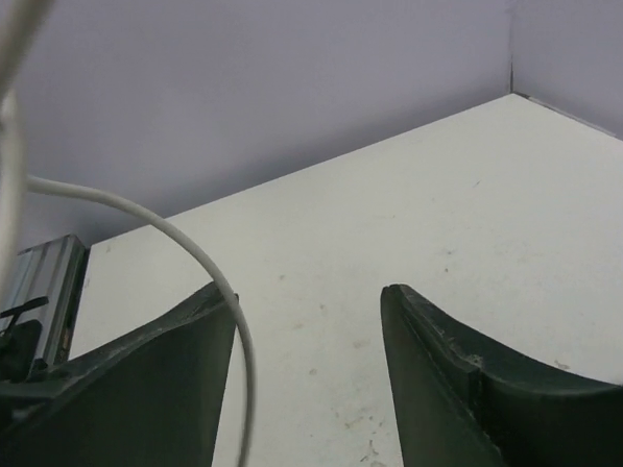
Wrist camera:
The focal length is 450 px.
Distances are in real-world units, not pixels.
how far away is the spot at 451,437 from the spot at 105,96 Answer: ~65cm
In this picture, how far from the camera is the spot at 516,26? Answer: ~70cm
Find the distance between the spot at 185,47 and the camera. Answer: ~60cm
what's the gap in depth from the spot at 451,437 to the spot at 319,148 Answer: ~65cm
Say the depth of the spot at 331,462. Answer: ~33cm
Which of the two, the spot at 483,266 or the spot at 105,96, is further from the camera? Answer: the spot at 105,96
